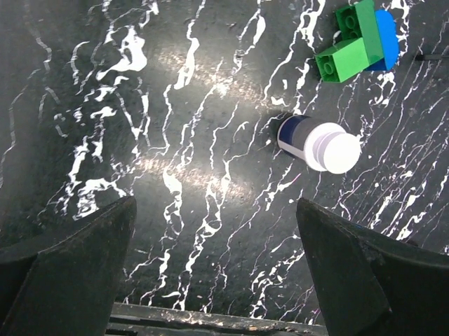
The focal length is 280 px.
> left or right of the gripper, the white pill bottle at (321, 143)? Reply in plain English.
To bring the tool in line with the white pill bottle at (321, 143), nudge it right.
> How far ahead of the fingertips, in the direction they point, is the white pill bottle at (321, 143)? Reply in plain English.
Along where the gripper points, the separation between its tips and the white pill bottle at (321, 143) is 102 mm.
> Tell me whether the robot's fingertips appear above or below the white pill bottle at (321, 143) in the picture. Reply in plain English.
The robot's fingertips appear below the white pill bottle at (321, 143) in the picture.
